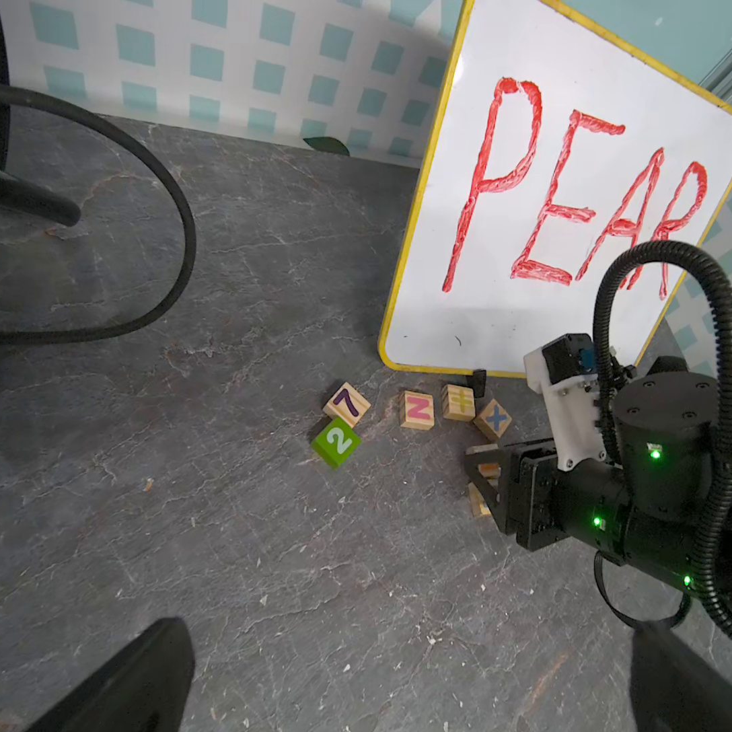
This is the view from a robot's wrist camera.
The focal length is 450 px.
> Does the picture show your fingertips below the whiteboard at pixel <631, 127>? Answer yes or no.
yes
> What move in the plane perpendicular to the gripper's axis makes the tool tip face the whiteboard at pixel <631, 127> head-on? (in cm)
right by 19.4 cm; up by 10.3 cm
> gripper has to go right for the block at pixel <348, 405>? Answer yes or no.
no
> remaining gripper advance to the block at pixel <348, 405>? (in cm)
28.4 cm
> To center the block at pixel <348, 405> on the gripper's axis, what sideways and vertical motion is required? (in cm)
left by 4.9 cm; down by 9.9 cm
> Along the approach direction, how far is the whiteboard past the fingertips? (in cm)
37.9 cm
